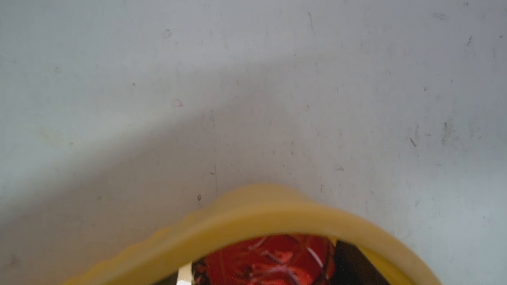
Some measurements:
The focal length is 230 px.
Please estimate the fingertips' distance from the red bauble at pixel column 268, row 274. 0.022m
